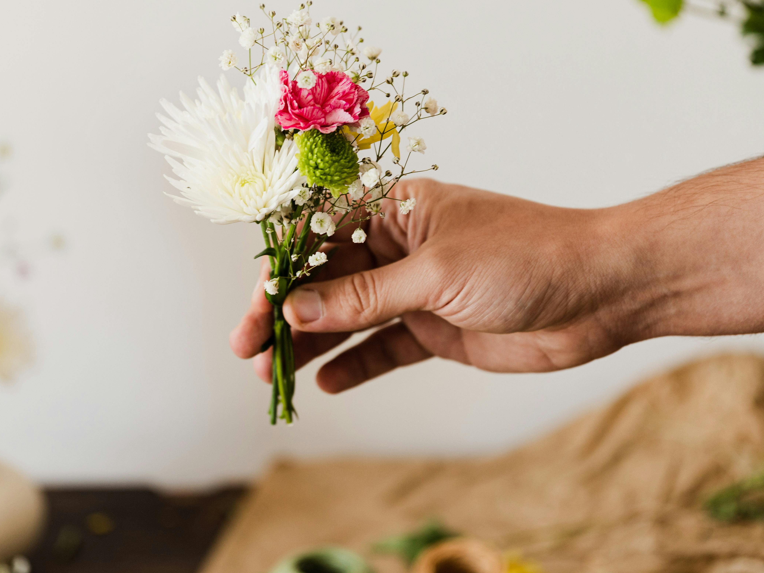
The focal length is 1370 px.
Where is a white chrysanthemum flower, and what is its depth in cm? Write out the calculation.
Location: (228, 152)
Edge pixels: (183, 94), (271, 213)
Span in pixels = sqrt((271 - 183)^2 + (213 - 94)^2) = 148 px
Actual span: about 6.1 cm
Depth = focal length * actual span / span in pixels = 1370 * 6.1 / 148 = 56.5 cm
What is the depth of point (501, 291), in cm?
62.4
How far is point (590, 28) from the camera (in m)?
1.024
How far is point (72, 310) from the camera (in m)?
1.099
